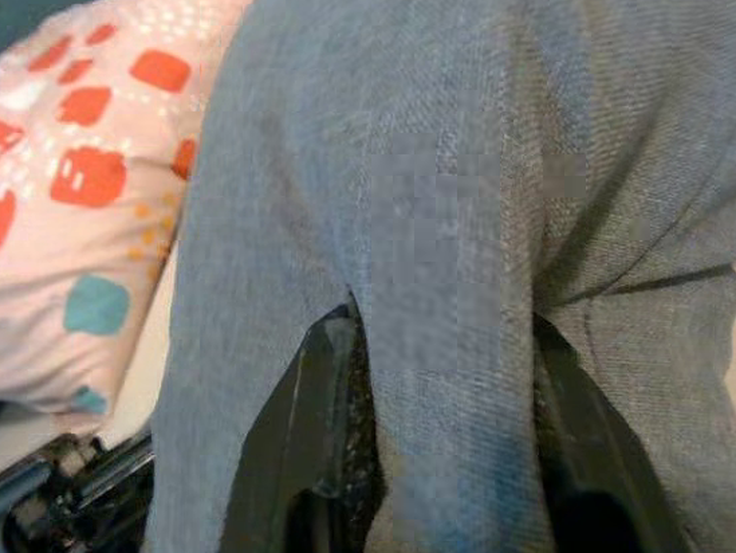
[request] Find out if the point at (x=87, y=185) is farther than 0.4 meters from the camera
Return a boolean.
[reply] True
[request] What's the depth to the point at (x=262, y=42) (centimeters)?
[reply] 15.0 centimeters
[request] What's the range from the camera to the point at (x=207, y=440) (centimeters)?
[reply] 12.5 centimeters
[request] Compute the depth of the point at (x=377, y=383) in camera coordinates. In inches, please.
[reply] 3.1 inches
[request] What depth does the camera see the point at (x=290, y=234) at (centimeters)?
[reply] 11.9 centimeters
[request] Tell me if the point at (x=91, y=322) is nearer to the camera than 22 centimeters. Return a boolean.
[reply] False
